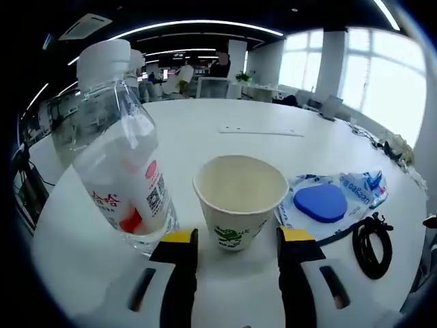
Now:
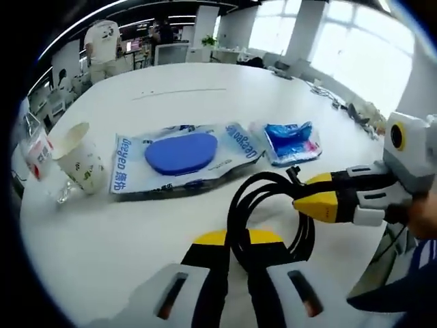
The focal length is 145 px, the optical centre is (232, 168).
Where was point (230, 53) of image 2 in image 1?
[262, 90]
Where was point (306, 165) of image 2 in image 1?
[382, 205]
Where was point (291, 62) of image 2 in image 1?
[322, 99]
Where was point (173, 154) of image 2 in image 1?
[323, 204]
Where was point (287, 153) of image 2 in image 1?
[373, 197]
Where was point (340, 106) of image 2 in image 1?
[377, 145]
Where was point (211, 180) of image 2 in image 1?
[355, 223]
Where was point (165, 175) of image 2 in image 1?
[325, 222]
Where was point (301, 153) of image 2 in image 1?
[378, 196]
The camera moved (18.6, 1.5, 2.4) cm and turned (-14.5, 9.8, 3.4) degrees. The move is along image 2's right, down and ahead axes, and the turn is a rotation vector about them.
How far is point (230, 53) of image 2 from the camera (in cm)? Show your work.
Same point in image 1: (262, 90)
Lens distortion: too large to triangulate
Depth by eye: about 258.0 cm
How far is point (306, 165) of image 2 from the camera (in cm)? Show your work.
Same point in image 1: (382, 205)
Lens distortion: too large to triangulate
Depth by eye: about 24.1 cm
